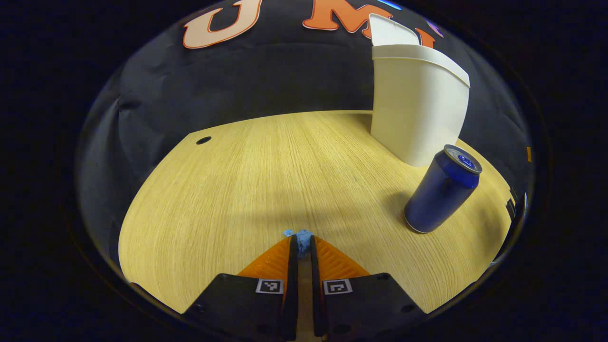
measured depth of point (402, 154): 23.7 cm.
point (362, 107) to point (395, 204) depth separation: 27.7 cm.
the bin @ (418, 113) z-depth: 16.7 cm.
point (331, 93) distance from viewpoint: 39.8 cm.
greater camera distance (point (393, 168), point (373, 82)): Point (373, 82).
distance from camera to point (364, 272): 7.2 cm.
straight-line distance point (331, 93) to point (364, 272): 47.9 cm.
range the bin @ (418, 113) to point (393, 168): 11.5 cm.
